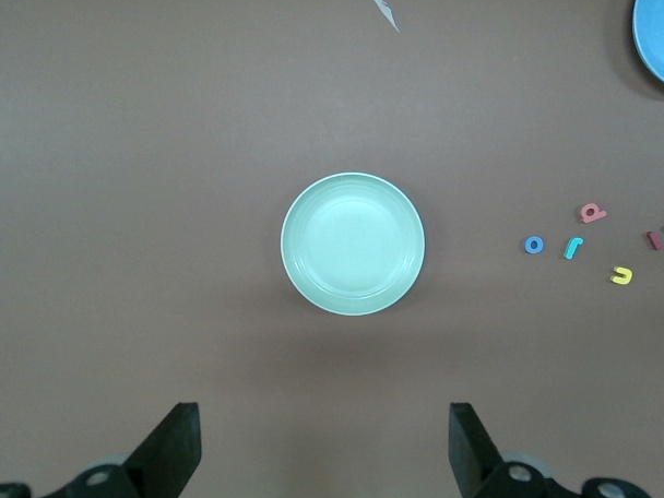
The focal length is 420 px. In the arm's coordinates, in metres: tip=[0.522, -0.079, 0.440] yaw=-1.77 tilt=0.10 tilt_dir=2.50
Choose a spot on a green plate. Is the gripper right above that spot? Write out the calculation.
Green plate: at (353, 235)
Going straight down, the gripper lands at: (359, 239)
Gap right in the image ≈ -0.008 m
Gap up in the image ≈ 0.005 m
Image right, in the arm's axes = (cos(yaw), sin(yaw)) = (cos(-1.77), sin(-1.77)) = (-0.198, -0.980)
Image up, in the arm's axes = (-sin(yaw), cos(yaw)) = (0.980, -0.198)
Move = gap right * image right + gap up * image up = -0.008 * (-0.198, -0.980) + 0.005 * (0.980, -0.198) = (0.006, 0.007) m
New position = tip + move = (0.522, -0.079) + (0.006, 0.007) = (0.528, -0.072) m
Distance to move = sqrt(0.006^2 + 0.007^2) = 0.009 m
Lined up (within 0.02 m)? 0.009 < 0.02, so yes
